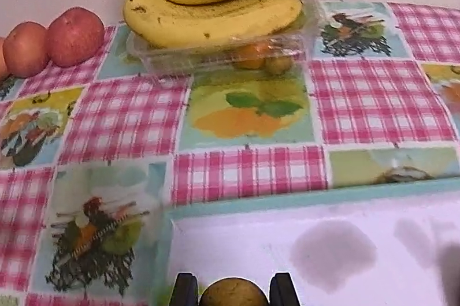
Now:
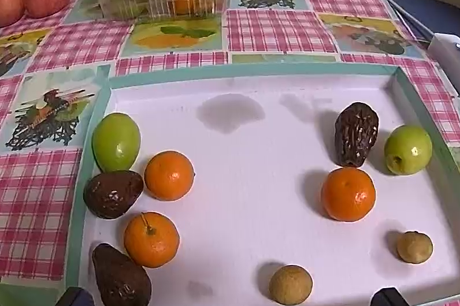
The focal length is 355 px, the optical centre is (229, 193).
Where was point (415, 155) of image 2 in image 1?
out of view
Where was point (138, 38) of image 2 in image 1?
[199, 116]
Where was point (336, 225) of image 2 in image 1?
out of view
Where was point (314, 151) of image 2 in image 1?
out of view
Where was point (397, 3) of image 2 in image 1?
out of view
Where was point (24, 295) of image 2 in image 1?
out of view
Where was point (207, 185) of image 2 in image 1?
out of view
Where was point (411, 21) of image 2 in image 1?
out of view
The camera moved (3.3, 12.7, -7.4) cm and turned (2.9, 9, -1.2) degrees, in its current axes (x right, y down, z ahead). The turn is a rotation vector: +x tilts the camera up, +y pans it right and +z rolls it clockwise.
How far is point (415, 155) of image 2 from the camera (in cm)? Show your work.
Match in image 1: out of view, so can't triangulate
Depth ≈ 24.5 cm
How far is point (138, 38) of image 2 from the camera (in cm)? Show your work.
Match in image 1: (199, 116)
Lens distortion: too large to triangulate
Depth ≈ 38.1 cm
